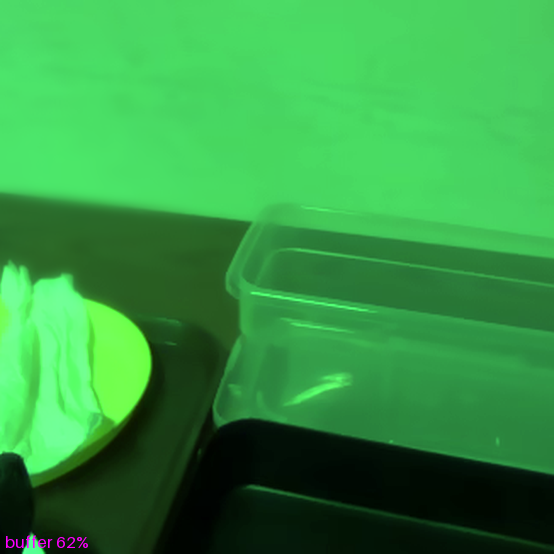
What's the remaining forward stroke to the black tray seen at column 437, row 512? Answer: Still 149 millimetres.
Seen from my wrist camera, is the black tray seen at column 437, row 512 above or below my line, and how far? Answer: Should be 152 millimetres down.
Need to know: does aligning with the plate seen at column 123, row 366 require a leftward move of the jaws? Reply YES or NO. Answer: YES.
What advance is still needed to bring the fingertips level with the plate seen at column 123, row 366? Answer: Roughly 241 millimetres ahead of the tips.
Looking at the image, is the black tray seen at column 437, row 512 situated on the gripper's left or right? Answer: It's right for the black tray seen at column 437, row 512.
